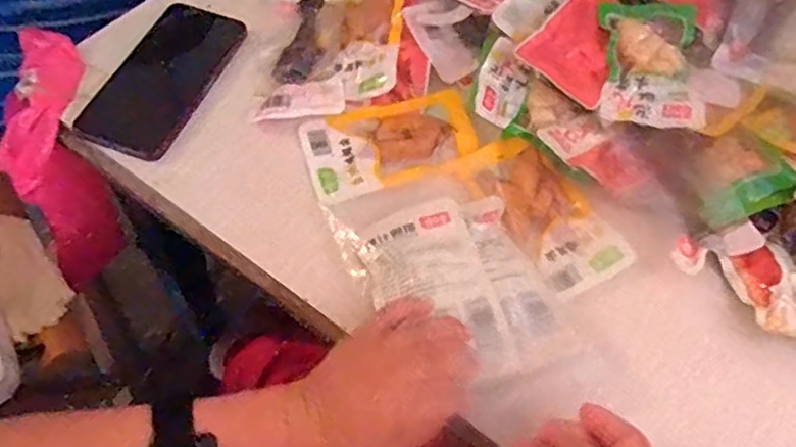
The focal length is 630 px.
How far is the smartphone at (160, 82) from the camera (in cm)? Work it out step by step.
Opposite edges: (212, 12), (110, 148)
Physical span across the view ≈ 14.5 cm
Span in the image = √((212 − 110)² + (148 − 12)²) = 170 px
Depth = focal length × physical span / span in the image = 630 × 14.5 / 170 = 53.7 cm
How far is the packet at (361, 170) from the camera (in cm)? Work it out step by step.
Opposite edges: (307, 168), (470, 118)
Physical span across the view ≈ 14.1 cm
Span in the image = √((470 − 307)² + (168 − 118)²) = 170 px
Depth = focal length × physical span / span in the image = 630 × 14.1 / 170 = 52.3 cm
